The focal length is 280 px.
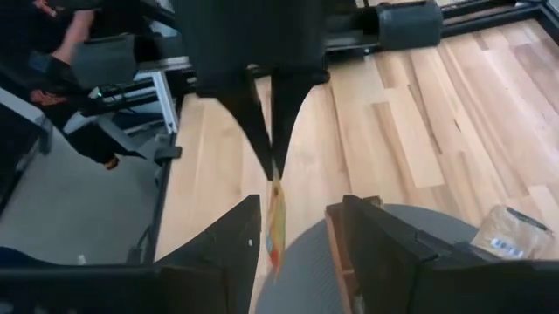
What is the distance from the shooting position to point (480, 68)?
1.630 ft

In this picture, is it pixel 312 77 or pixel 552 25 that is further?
pixel 552 25

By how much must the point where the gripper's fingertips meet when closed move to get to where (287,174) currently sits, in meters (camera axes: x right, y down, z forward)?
(0.008, 0.008, 0.377)

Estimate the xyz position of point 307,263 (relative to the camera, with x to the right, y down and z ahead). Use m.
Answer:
(0.044, 0.150, 0.402)

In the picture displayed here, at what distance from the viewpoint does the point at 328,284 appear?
0.381 m

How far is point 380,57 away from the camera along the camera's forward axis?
1.871ft

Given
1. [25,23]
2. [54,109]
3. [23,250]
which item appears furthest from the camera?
[23,250]

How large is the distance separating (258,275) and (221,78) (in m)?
0.342

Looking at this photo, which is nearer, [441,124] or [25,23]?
[441,124]

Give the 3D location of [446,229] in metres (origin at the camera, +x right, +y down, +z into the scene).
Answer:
(0.229, 0.096, 0.377)

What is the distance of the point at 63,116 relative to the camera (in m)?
1.143

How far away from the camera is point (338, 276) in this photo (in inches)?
13.36

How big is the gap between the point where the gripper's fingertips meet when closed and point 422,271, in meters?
0.054

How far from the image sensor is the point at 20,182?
188.2cm

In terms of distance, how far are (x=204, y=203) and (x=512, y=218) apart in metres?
0.453

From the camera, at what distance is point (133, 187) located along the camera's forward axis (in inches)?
62.82

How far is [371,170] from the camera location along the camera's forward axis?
1.479 feet

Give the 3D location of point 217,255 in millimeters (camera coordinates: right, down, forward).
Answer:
(-13, 21, 61)

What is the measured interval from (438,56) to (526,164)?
0.251 metres

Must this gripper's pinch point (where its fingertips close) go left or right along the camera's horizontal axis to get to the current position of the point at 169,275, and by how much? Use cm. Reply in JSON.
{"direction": "left", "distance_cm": 2.4}

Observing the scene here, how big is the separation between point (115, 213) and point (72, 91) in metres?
1.059

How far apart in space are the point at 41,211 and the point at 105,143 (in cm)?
85.3

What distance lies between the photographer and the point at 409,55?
55.4 cm

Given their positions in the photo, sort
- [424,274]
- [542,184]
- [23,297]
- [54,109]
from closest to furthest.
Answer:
[23,297]
[424,274]
[542,184]
[54,109]

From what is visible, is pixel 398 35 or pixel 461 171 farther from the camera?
pixel 461 171

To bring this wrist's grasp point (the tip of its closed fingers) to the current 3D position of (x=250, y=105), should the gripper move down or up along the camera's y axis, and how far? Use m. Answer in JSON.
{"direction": "up", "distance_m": 0.048}

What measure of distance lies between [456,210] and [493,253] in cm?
6.6
